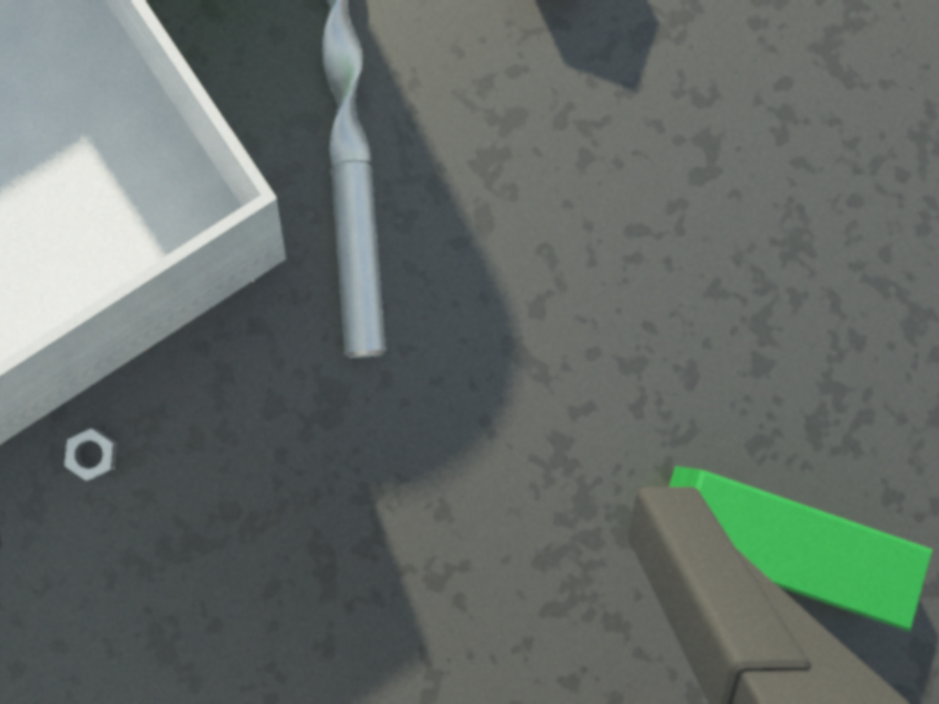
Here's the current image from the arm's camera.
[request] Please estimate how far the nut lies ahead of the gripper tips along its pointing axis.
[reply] Around 120 millimeters
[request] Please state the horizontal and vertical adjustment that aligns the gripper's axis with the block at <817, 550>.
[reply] Right 140 millimeters and down 89 millimeters
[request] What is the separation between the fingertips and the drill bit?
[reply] Around 154 millimeters
